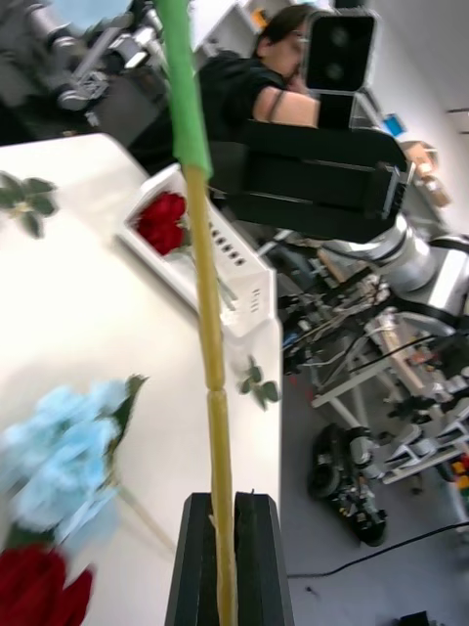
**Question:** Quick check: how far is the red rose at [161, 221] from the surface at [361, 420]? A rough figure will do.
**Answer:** 2.9 metres

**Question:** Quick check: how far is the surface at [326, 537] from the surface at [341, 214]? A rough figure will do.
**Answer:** 2.3 metres

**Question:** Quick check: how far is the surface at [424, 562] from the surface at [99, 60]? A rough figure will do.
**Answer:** 3.9 metres

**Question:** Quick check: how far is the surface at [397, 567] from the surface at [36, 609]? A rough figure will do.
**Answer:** 2.9 metres

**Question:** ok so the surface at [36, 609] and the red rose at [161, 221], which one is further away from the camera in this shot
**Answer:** The red rose at [161, 221]

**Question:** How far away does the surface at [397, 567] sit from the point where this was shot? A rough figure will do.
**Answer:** 2.5 metres

